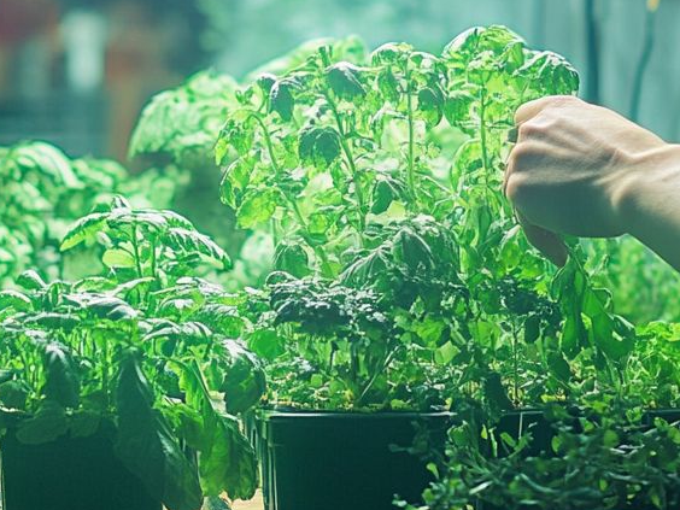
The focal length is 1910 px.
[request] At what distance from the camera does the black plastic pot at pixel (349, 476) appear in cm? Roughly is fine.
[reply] About 123 centimeters
